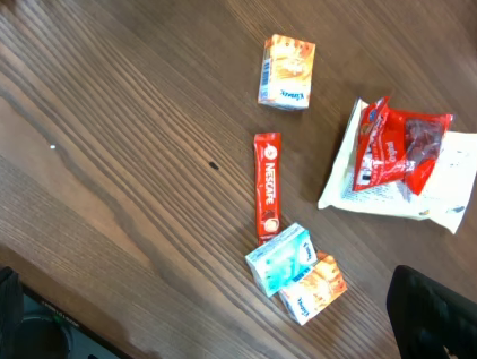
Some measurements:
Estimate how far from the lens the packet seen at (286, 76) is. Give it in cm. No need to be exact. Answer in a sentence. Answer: The packet seen at (286, 76) has a depth from the camera of 40 centimeters.
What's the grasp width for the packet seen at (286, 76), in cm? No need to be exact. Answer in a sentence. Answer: Edge to edge, the packet seen at (286, 76) spans 5 centimeters.
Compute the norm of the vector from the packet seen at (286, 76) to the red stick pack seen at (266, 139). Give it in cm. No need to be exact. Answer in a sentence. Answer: The straight-line distance between the packet seen at (286, 76) and the red stick pack seen at (266, 139) is 7 centimeters.
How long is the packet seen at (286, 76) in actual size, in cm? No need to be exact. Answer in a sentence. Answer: At its longest, the packet seen at (286, 76) measures roughly 8 centimeters.
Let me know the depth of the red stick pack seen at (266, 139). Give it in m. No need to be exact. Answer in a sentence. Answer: The range from the camera to the red stick pack seen at (266, 139) is 0.41 meters.
